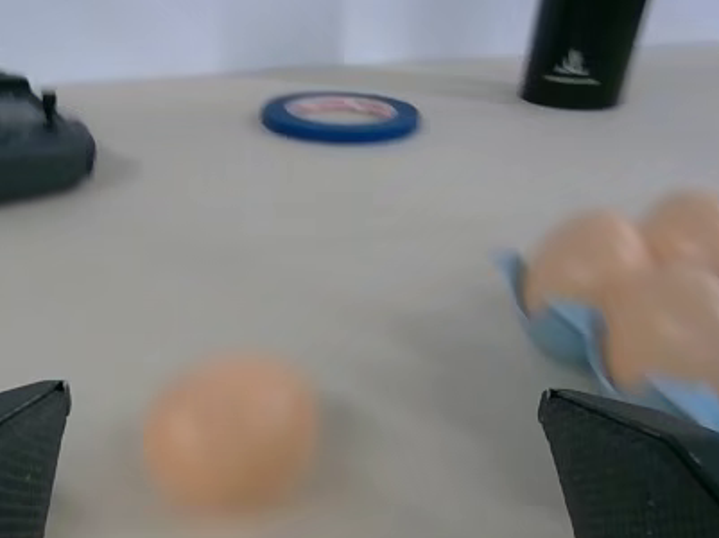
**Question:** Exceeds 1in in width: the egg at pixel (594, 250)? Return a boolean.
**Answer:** True

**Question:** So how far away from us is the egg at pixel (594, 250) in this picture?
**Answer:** Looks like 8.9in.

